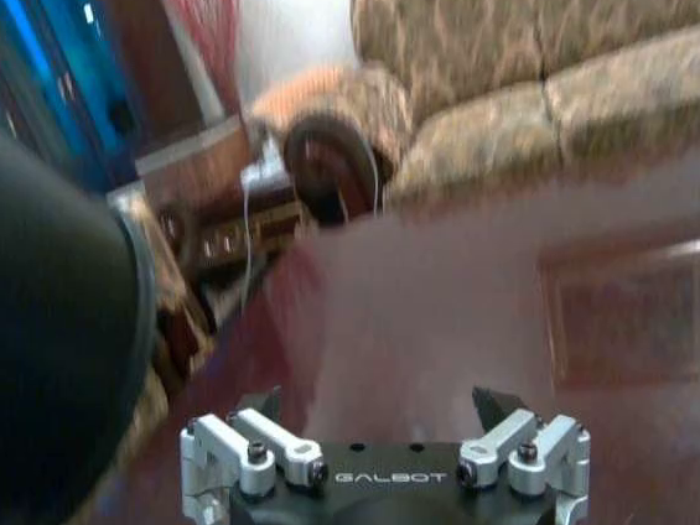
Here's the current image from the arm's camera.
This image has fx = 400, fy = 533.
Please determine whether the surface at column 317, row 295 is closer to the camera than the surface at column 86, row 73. yes
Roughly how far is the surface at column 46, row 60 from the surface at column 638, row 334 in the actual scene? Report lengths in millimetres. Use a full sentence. The straight-line distance between the surface at column 46, row 60 and the surface at column 638, row 334 is 2833 millimetres.
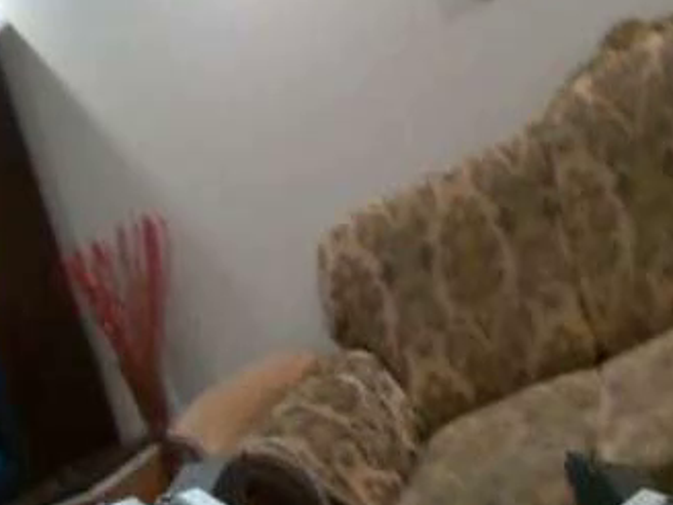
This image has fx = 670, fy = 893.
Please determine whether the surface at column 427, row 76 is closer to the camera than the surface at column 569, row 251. no
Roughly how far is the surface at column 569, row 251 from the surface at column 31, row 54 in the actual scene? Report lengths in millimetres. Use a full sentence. The straight-line distance between the surface at column 569, row 251 and the surface at column 31, row 54 is 2164 millimetres.
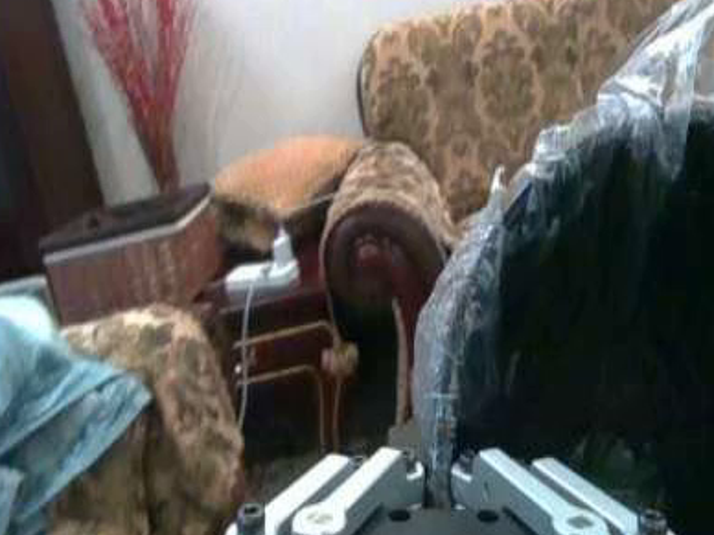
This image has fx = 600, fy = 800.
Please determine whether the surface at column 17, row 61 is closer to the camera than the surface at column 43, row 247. no
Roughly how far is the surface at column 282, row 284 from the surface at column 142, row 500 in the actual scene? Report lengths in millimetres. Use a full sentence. The straight-line distance between the surface at column 282, row 284 and the surface at column 142, row 500 is 723 millimetres.
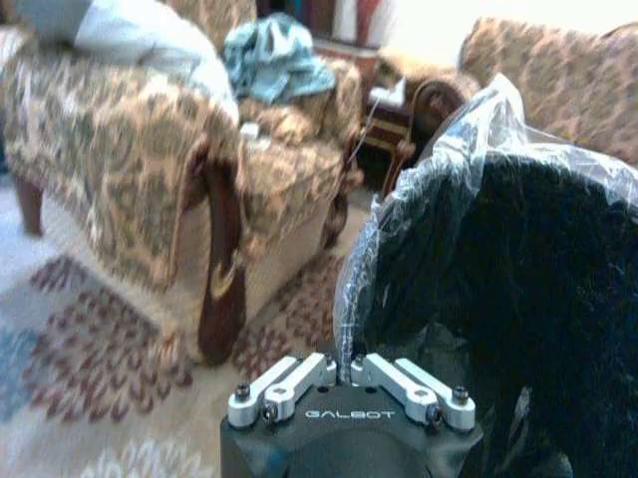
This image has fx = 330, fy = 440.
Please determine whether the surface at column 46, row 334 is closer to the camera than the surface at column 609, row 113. yes
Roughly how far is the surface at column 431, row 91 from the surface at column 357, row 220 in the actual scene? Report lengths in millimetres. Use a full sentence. The straight-line distance between the surface at column 431, row 91 and the surface at column 357, row 220 is 666 millimetres.
